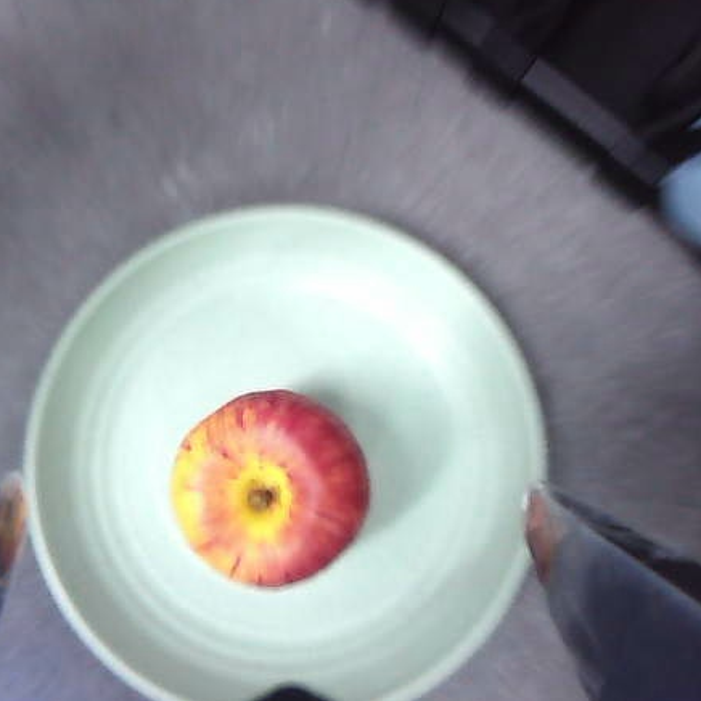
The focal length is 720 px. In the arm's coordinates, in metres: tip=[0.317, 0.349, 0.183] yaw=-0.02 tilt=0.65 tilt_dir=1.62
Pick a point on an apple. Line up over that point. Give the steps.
Apple: pixel (272, 486)
Where the gripper would land: (291, 529)
Gap right in the picture ≈ -0.006 m
Gap up in the picture ≈ 0.013 m
Picture right, in the arm's axes = (cos(yaw), sin(yaw)) = (cos(-0.02), sin(-0.02)) = (1.000, -0.020)
Picture up, in the arm's axes = (-sin(yaw), cos(yaw)) = (0.020, 1.000)
Move = gap right × picture right + gap up × picture up = -0.006 × (1.000, -0.020) + 0.013 × (0.020, 1.000) = (-0.006, 0.013) m
Goal = tip + move = (0.317, 0.349) + (-0.006, 0.013) = (0.311, 0.362) m
Distance to move = √((-0.006)² + 0.013²) = 0.014 m
Lined up already (within 0.02 m)? 0.014 < 0.02, so yes
